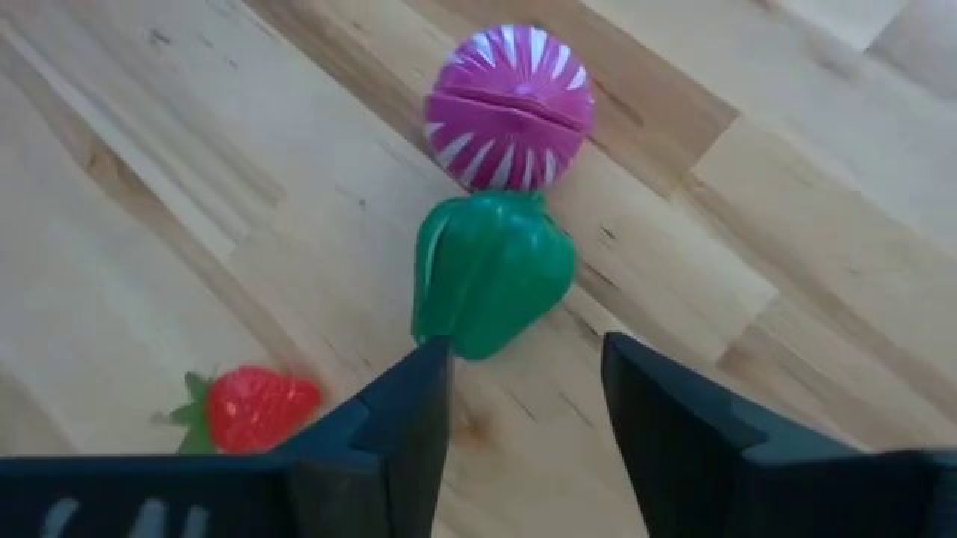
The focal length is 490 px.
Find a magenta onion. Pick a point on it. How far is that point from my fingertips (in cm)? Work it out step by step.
Where the fingertips would meet: pixel (537, 356), depth ≈ 10.9 cm
Magenta onion: pixel (509, 109), depth ≈ 14.3 cm
Ahead = object depth - fingertip depth = 14.3 - 10.9 = 3.4 cm
Right of the fingertips ≈ -0.5 cm
Down from the fingertips ≈ -6.6 cm
Total distance = √(ahead² + right² + down²) = √(3.4² + (-0.5)² + (-6.6)²) = 7.4 cm
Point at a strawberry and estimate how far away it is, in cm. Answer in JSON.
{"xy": [263, 407], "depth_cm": 16.3}
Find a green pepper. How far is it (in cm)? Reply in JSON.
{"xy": [494, 277], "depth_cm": 14.1}
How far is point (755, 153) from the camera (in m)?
0.173
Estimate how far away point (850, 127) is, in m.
0.170
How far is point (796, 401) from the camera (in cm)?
15.9
